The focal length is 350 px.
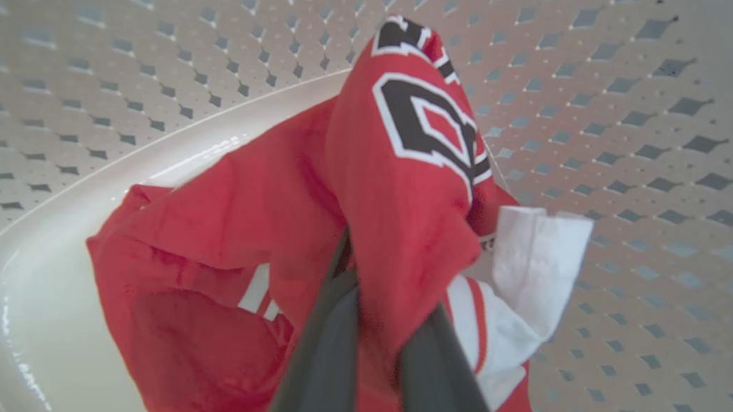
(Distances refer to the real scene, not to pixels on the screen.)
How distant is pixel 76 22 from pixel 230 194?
2.74 inches

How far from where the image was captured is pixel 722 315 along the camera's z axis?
0.101m

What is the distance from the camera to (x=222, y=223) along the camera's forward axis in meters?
0.137

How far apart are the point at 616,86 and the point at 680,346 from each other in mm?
97

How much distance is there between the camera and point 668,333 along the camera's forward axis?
0.386 feet

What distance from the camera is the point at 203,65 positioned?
0.398ft

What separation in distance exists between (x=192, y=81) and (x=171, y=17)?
31 millimetres

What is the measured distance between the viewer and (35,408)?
0.151m

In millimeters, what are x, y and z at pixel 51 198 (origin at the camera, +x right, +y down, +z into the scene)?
(-131, -3, 144)

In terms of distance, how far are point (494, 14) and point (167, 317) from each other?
0.565 ft

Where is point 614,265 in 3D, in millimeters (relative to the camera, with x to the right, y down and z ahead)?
(102, 24, 134)

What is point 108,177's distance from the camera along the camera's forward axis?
0.502ft

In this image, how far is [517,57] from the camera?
0.394 ft

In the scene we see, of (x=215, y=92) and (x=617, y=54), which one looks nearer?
(x=617, y=54)

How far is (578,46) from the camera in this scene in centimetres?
10.2

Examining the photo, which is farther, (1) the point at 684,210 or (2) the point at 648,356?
(2) the point at 648,356

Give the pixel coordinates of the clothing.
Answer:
(393, 189)

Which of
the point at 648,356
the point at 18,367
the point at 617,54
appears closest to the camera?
the point at 617,54
